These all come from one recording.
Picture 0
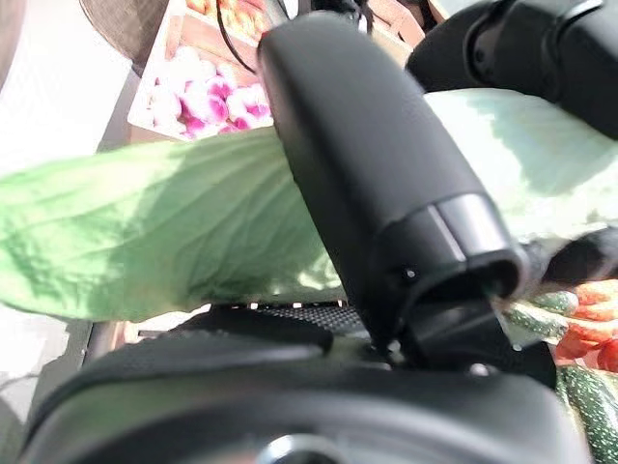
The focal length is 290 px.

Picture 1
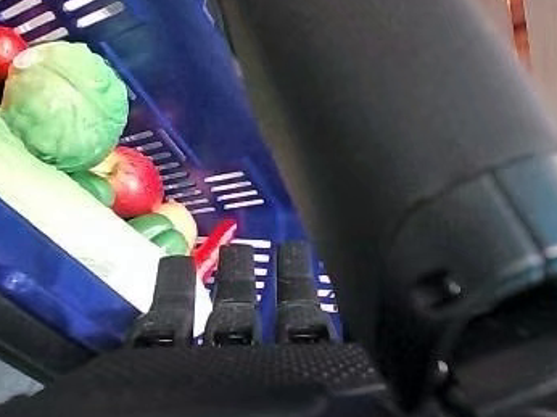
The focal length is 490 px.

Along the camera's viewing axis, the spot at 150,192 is 45.4 cm out.
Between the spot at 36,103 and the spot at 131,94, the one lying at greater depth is the spot at 131,94.
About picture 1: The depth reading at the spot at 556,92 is 39.7 cm.
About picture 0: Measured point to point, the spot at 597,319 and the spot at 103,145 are 126.2 cm apart.
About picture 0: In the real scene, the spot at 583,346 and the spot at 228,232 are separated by 56.6 cm, point to point.
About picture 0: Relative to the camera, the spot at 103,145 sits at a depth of 95.6 cm.
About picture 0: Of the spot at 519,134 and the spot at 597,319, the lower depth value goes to the spot at 519,134.
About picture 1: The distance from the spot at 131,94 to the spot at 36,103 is 9.3 cm.
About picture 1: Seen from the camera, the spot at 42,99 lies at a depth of 35.0 cm.
